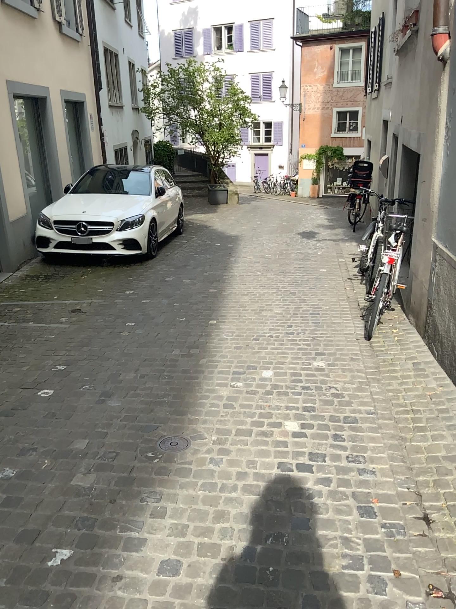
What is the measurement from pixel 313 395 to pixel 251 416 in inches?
19.4

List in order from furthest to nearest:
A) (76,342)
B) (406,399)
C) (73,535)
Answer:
(76,342) > (406,399) > (73,535)

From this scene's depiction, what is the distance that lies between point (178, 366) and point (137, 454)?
116 cm

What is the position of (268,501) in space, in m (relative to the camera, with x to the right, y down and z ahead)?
(0.19, 0.93, 2.30)

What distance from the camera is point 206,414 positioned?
310cm

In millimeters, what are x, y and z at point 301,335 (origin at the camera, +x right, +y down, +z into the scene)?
(642, 323, 4348)

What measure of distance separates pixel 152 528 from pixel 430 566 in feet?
3.67

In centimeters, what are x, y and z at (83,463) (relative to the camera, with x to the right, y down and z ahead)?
(-74, 85, 260)

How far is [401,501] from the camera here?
2279 millimetres

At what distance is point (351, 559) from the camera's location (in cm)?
196

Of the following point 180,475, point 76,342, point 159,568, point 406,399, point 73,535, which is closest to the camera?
point 159,568

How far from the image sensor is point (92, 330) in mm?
4590

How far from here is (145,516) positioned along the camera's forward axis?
2.22 metres

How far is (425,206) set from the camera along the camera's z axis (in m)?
4.16

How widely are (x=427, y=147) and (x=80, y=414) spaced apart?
10.8ft

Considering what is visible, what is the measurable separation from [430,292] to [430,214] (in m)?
0.62

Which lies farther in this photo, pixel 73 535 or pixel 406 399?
pixel 406 399

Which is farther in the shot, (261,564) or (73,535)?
(73,535)

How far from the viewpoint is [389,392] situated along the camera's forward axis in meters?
3.29

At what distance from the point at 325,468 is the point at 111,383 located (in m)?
1.67

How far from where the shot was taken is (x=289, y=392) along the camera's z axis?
335 centimetres

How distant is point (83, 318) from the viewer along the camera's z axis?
491cm

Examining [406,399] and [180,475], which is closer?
[180,475]
